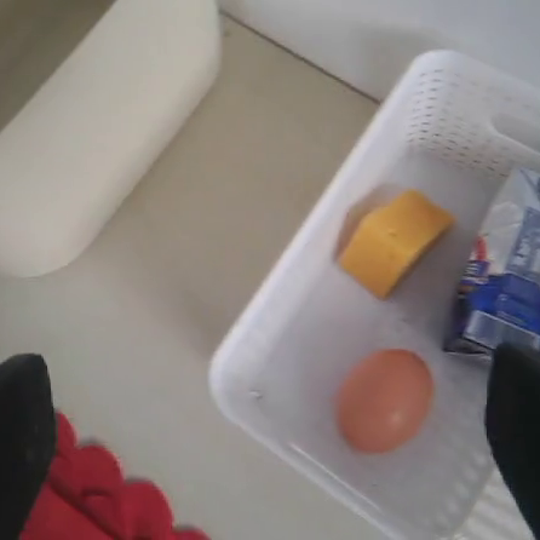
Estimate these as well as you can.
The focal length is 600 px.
[INFO] camera-to-yellow cheese wedge distance (metres): 0.31
[INFO] lateral gap from the jaws to the yellow cheese wedge (metres; use signs: + is left): -0.07
